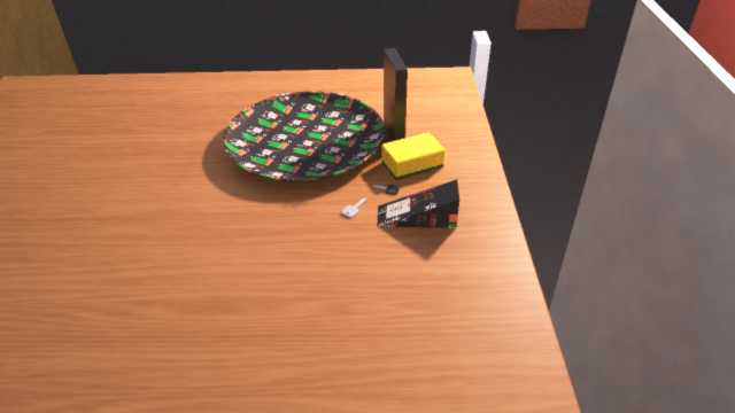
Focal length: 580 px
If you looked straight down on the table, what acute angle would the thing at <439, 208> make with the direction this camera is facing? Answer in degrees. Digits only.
87

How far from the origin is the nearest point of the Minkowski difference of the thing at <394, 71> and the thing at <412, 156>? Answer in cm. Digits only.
2.7

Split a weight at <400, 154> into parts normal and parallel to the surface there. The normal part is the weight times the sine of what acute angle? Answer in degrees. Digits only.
89

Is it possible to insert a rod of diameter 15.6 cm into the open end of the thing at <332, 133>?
Yes.

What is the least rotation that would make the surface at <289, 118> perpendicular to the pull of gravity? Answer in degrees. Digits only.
1

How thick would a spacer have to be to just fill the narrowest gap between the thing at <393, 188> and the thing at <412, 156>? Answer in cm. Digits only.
1.6

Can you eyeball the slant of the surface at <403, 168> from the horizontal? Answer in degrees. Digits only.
89

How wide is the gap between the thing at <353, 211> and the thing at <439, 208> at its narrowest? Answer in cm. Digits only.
2.1

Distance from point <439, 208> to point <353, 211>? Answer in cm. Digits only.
13.2

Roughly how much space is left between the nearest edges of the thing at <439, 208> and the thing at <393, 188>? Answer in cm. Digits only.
2.7

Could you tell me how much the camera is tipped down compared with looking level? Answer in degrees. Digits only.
40

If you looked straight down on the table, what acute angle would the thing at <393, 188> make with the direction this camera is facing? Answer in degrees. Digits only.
70

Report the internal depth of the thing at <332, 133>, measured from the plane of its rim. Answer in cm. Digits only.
2.0

